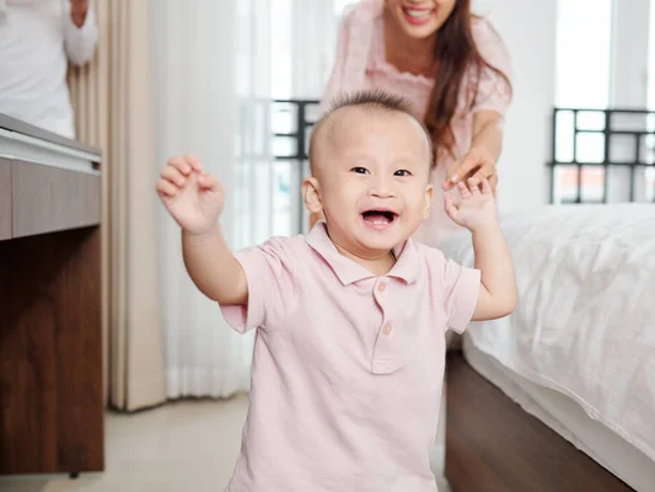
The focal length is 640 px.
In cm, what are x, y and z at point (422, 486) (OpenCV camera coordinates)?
(12, 30, 80)

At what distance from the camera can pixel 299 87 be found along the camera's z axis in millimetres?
2462

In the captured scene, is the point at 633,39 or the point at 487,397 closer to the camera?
the point at 487,397

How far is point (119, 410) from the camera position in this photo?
2280 mm

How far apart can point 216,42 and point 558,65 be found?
5.20 feet

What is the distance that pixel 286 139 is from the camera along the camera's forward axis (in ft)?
8.34

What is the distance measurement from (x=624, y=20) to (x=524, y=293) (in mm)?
2477

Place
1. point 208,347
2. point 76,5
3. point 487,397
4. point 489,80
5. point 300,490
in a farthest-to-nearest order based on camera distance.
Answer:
point 208,347 > point 76,5 > point 489,80 > point 487,397 > point 300,490

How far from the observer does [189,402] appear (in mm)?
2381

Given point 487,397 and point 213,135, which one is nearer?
point 487,397

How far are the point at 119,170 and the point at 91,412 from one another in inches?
36.3

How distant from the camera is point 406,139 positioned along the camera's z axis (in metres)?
0.81

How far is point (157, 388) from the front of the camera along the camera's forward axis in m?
2.30

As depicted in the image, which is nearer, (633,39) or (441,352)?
(441,352)

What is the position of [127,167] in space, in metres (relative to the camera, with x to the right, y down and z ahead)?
(-0.71, -0.28, 2.26)

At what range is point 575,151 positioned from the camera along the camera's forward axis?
288 centimetres

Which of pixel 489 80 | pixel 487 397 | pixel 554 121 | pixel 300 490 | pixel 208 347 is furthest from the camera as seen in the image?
pixel 554 121

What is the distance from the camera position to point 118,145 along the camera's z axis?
226 cm

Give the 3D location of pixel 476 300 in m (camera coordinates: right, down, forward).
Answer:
(0.20, 0.07, 0.84)

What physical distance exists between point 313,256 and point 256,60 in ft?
5.67

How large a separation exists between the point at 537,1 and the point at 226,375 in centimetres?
201

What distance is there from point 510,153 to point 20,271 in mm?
1976

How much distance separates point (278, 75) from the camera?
252 centimetres
